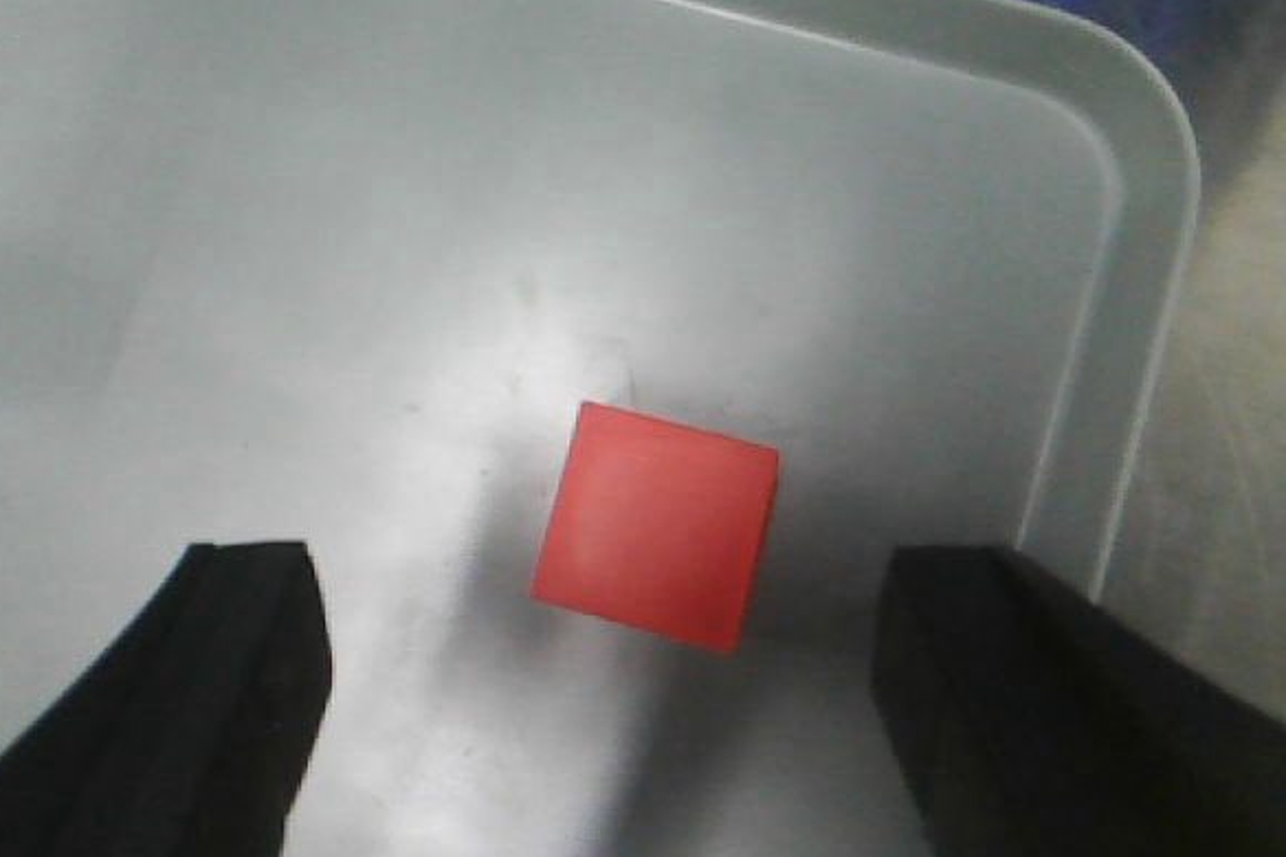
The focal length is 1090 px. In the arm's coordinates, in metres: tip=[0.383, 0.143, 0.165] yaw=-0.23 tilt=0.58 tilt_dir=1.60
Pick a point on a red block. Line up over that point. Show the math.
Red block: at (653, 543)
Going straight down, the gripper lands at: (635, 585)
Error right in the image ≈ 0.003 m
Error up in the image ≈ 0.007 m
Image right, in the arm's axes = (cos(yaw), sin(yaw)) = (cos(-0.23), sin(-0.23)) = (0.974, -0.228)
Image up, in the arm's axes = (-sin(yaw), cos(yaw)) = (0.228, 0.974)
Move = error right × image right + error up × image up = 0.003 × (0.974, -0.228) + 0.007 × (0.228, 0.974) = (0.005, 0.006) m
New position = tip + move = (0.383, 0.143) + (0.005, 0.006) = (0.388, 0.149) m
Distance to move = √(0.005² + 0.006²) = 0.008 m
Lined up already (within 0.02 m)? 0.008 < 0.02, so yes
